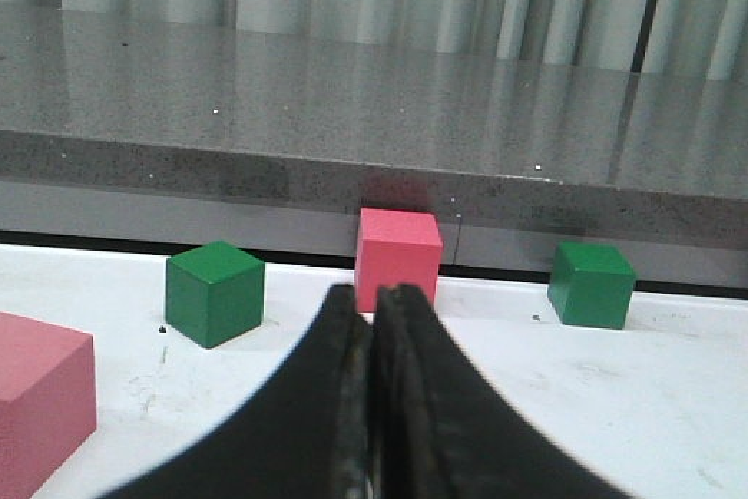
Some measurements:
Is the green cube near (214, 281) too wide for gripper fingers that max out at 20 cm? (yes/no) no
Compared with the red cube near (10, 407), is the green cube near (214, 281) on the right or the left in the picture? right
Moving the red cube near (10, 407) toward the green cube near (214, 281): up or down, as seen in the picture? up
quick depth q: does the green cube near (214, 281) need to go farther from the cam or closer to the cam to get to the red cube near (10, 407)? closer
